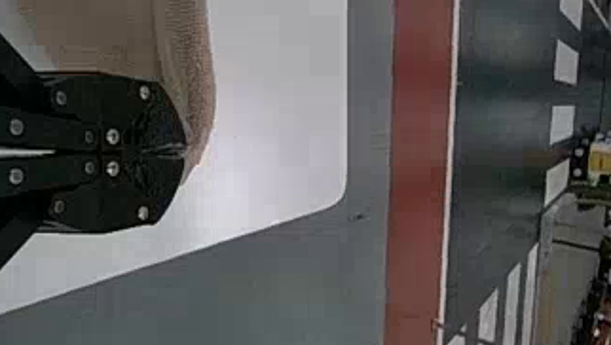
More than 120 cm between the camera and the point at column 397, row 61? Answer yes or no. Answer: yes
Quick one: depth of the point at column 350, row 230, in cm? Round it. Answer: Roughly 213 cm from the viewpoint.
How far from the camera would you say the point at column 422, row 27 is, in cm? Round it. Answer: About 247 cm from the camera.
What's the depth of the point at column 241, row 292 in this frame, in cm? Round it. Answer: 162 cm.
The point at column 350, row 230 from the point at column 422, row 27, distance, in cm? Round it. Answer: 133 cm
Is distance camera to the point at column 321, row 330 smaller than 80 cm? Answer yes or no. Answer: no
